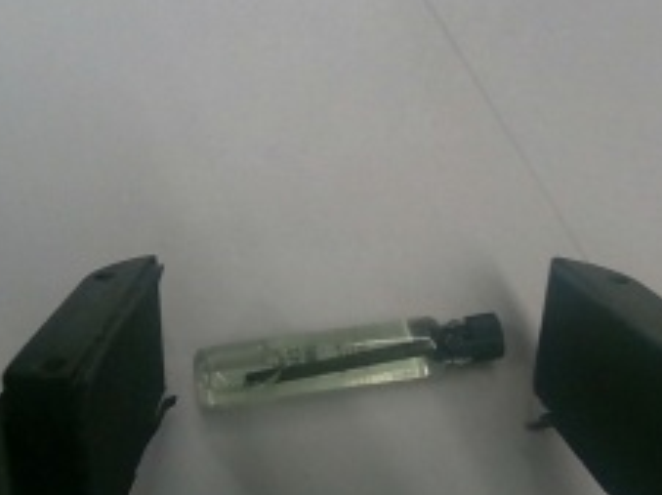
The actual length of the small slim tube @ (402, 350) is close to 5 centimeters.
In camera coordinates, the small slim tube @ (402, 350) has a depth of 11 centimeters.
